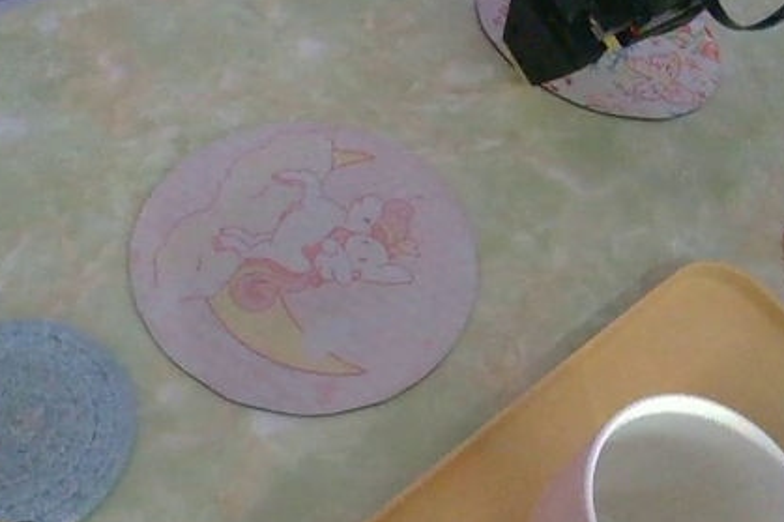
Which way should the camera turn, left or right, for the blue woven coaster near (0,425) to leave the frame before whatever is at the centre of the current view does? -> right
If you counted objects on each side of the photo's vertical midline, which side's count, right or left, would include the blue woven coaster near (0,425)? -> left
